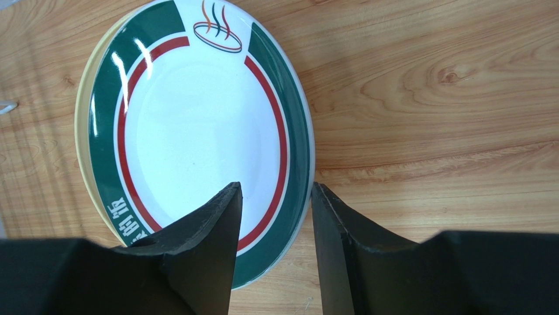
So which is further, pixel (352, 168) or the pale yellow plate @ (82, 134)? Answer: The pale yellow plate @ (82, 134) is further.
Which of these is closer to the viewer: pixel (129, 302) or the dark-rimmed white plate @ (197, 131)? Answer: Pretty sure it's pixel (129, 302).
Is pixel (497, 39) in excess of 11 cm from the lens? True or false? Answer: true
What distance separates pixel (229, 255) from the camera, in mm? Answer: 115 mm or so.
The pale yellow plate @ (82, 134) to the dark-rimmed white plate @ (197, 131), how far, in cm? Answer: Straight line: 10.4 cm.
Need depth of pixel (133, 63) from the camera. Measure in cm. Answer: Depth: 21.5 cm.
